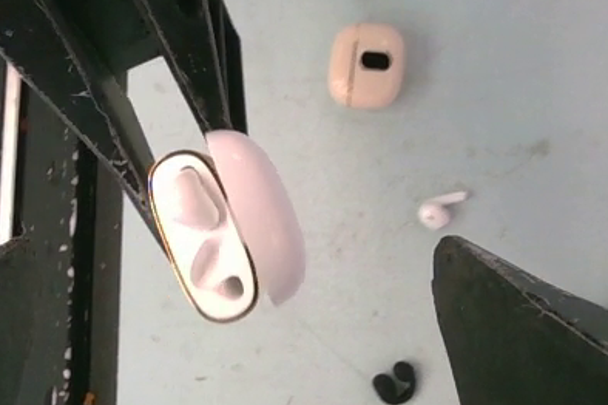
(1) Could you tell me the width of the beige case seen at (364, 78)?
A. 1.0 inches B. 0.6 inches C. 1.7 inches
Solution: C. 1.7 inches
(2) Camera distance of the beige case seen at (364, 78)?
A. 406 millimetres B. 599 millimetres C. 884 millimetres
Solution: A. 406 millimetres
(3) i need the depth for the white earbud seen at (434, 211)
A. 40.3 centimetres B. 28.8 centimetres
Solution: A. 40.3 centimetres
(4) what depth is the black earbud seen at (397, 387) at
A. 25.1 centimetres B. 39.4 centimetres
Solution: B. 39.4 centimetres
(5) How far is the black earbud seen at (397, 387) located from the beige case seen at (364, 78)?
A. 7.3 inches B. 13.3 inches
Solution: A. 7.3 inches
